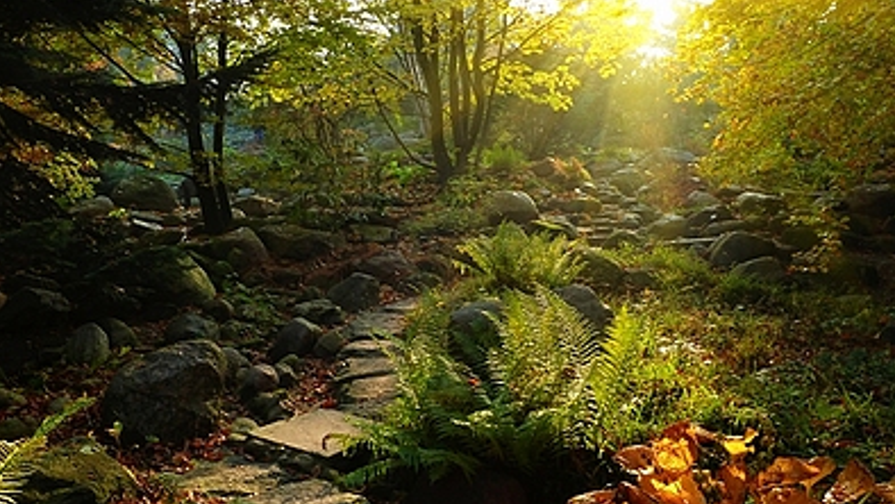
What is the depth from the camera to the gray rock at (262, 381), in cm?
529.3
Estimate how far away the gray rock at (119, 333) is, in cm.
557.0
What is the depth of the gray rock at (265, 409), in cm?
499.2
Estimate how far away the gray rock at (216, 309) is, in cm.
666.8
